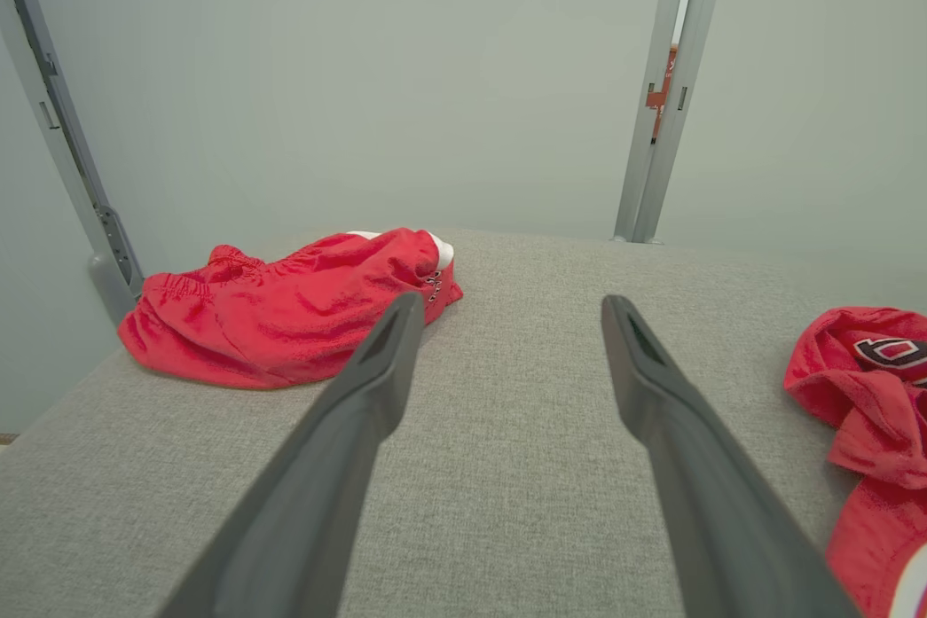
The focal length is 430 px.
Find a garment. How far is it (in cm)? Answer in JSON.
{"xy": [239, 324], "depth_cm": 26.6}
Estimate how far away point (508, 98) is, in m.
0.689
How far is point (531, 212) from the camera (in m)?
0.781
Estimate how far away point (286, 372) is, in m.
0.256
